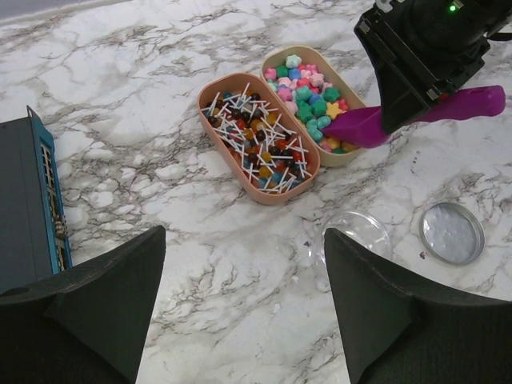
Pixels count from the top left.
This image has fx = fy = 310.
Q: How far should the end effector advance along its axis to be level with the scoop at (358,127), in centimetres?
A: 21.9
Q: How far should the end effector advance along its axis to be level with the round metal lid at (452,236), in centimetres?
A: 14.5
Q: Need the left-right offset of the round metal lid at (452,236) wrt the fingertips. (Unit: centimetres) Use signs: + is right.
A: 26.8
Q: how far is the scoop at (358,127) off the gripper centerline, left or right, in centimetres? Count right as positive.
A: 12.5
